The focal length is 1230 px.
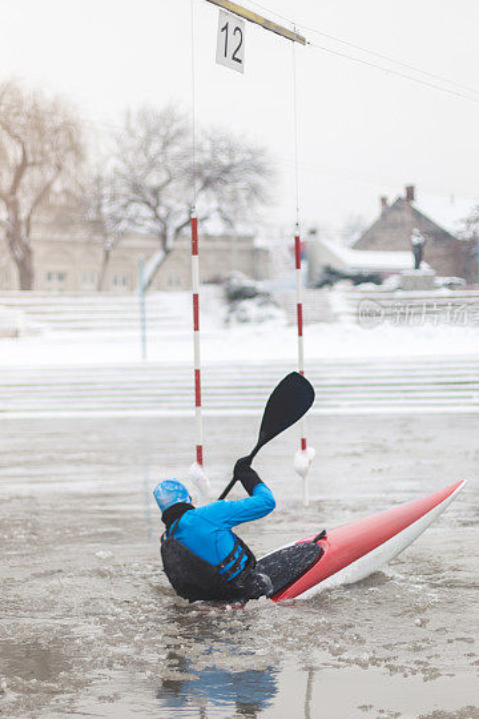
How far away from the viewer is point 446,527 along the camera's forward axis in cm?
872

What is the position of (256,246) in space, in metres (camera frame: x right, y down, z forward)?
(0.78, -5.26, 57.34)

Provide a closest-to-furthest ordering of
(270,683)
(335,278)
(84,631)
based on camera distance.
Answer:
1. (270,683)
2. (84,631)
3. (335,278)

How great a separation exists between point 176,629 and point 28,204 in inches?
1614

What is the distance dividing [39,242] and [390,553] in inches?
1839

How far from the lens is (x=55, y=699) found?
16.1 ft

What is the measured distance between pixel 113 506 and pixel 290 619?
4.30 m

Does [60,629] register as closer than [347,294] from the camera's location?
Yes

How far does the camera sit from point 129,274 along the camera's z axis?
184 feet

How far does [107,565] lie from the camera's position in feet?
25.1

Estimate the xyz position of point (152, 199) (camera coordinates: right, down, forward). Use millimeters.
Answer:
(-3446, -6340, 48357)

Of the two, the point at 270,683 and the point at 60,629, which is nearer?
the point at 270,683

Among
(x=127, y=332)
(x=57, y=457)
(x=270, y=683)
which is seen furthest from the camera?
(x=127, y=332)

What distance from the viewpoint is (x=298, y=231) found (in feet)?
30.5

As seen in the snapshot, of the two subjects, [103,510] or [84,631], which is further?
[103,510]

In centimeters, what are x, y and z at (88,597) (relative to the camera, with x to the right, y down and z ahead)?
(-82, 129, 673)

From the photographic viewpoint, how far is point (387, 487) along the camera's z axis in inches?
425

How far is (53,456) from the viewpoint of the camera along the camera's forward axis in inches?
577

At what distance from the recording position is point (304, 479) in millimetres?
8950

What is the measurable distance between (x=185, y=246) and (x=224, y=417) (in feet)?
117

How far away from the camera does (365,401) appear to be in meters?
21.5

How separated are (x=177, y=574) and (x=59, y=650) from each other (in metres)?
0.79

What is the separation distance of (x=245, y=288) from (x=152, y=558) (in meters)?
32.3
